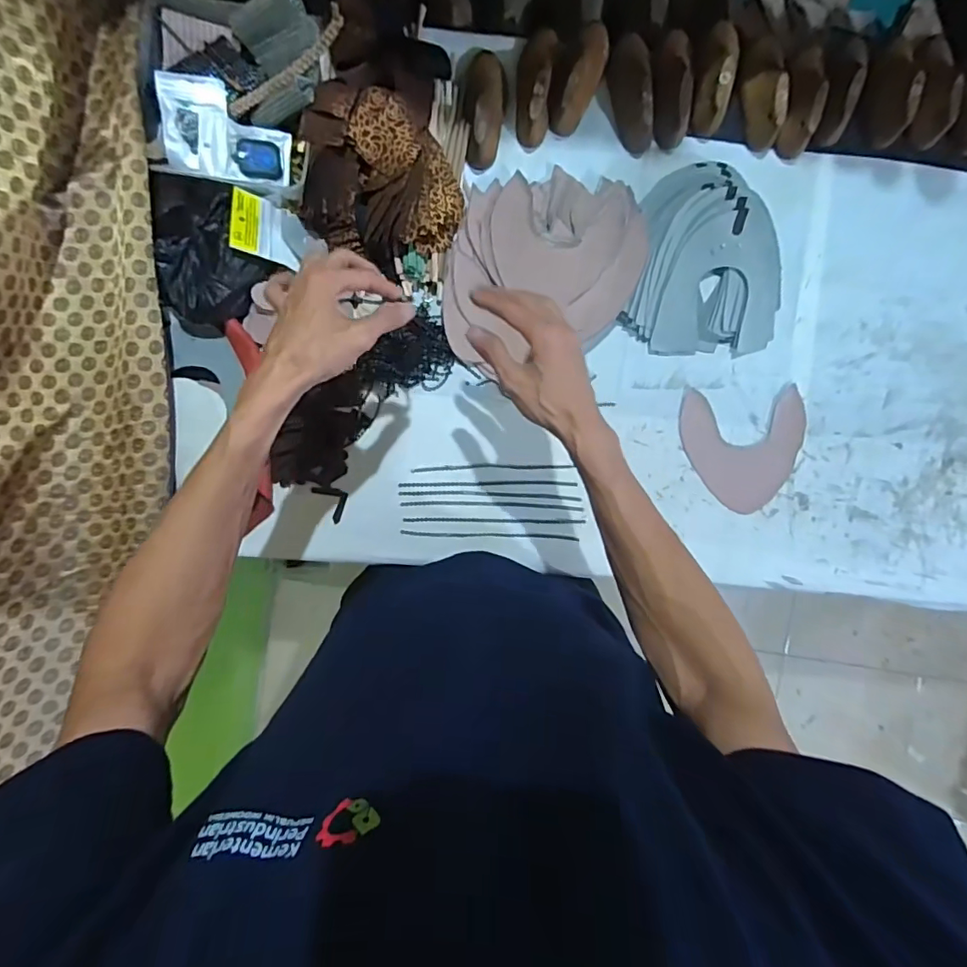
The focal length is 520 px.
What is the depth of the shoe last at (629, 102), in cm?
65.1
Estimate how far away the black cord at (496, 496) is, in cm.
68.3
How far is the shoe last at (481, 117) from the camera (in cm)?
64.9
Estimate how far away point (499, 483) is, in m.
0.680
